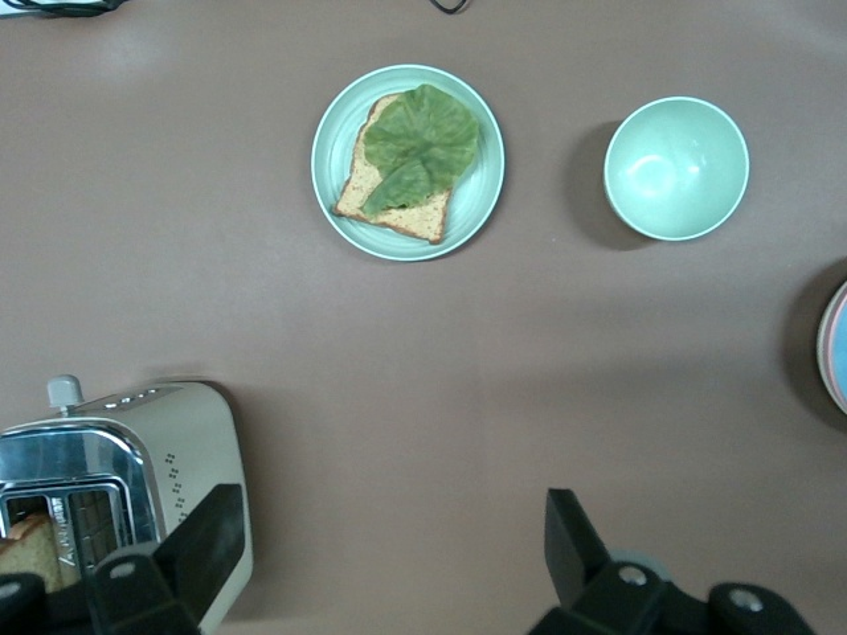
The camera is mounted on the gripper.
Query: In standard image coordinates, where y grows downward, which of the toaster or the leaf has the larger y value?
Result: the toaster
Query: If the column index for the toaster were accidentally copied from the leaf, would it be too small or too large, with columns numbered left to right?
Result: too large
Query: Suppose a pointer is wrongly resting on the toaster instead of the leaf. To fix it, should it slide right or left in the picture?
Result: right
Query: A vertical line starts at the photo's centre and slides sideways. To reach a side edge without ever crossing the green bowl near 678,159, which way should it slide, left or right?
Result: left
